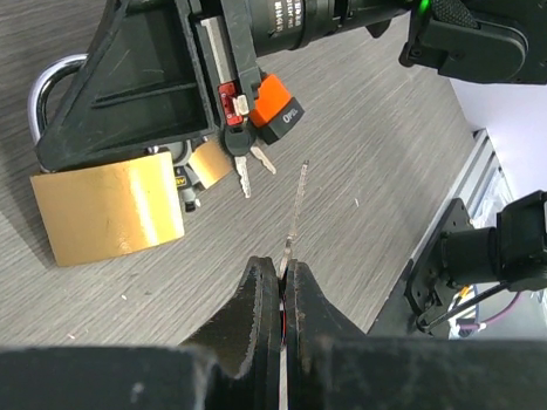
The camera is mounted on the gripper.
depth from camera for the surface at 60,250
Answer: 23.1 centimeters, roughly.
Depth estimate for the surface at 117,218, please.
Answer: I'd estimate 23.1 centimeters.
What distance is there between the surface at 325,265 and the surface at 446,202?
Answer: Close to 27.6 centimeters.
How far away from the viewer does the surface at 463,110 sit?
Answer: Depth: 72.7 centimeters.
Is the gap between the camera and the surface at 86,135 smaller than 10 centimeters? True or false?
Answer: False
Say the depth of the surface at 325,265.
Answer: Roughly 39.2 centimeters from the viewpoint.
